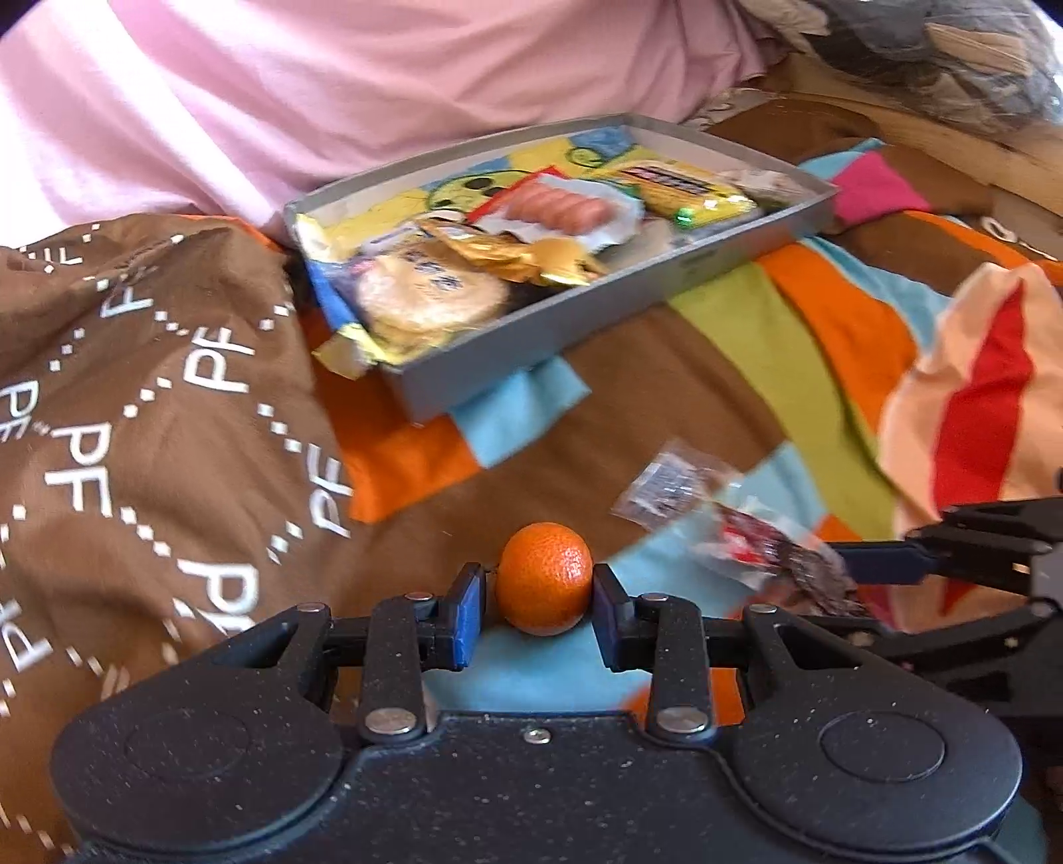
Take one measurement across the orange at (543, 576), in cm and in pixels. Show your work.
Real size ≈ 3.4 cm
Edge pixels: (540, 635), (546, 522)
Size in pixels = √((546 - 540)² + (635 - 522)²) = 113 px
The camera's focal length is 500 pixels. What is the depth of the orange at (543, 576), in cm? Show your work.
Depth = focal length × real size / size in pixels = 500 × 3.4 / 113 = 15.0 cm
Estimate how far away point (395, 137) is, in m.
0.332
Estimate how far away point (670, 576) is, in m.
0.175
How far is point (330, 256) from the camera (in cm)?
29.1
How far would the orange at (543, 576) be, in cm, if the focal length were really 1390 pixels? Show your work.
Depth = focal length × real size / size in pixels = 1390 × 3.4 / 113 = 41.8 cm
